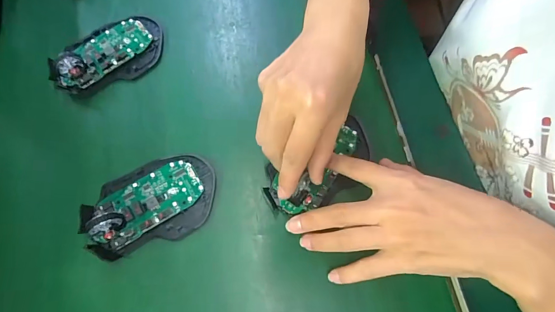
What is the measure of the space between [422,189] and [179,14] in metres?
0.31

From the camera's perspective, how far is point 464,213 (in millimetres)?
216

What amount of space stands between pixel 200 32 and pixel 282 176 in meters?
0.21

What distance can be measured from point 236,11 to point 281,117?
0.20m

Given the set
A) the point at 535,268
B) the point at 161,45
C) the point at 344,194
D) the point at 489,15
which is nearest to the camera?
the point at 535,268

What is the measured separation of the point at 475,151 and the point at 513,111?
7.1 centimetres

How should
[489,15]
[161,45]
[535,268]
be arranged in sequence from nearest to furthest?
1. [535,268]
2. [489,15]
3. [161,45]

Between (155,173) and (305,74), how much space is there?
167 millimetres

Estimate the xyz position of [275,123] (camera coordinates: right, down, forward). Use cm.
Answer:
(-0.1, -2.2, 22.7)

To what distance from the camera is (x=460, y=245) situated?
0.699 feet

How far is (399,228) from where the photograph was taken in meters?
0.23

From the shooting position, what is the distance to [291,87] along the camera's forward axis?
218 mm

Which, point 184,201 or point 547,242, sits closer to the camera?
point 547,242

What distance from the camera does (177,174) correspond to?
0.984ft

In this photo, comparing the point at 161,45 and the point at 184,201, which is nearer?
the point at 184,201

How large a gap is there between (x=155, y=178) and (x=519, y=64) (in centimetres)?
29.6

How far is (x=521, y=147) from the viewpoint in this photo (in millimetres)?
236

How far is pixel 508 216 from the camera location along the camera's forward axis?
211 millimetres

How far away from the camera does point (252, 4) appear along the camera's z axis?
1.227 feet

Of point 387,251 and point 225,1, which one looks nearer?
point 387,251

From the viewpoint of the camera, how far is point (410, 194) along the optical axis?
0.23m

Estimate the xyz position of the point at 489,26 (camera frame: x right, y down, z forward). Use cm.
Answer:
(15.4, -9.4, 24.1)

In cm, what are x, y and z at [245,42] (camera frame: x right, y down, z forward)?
(-3.5, -12.3, 35.9)
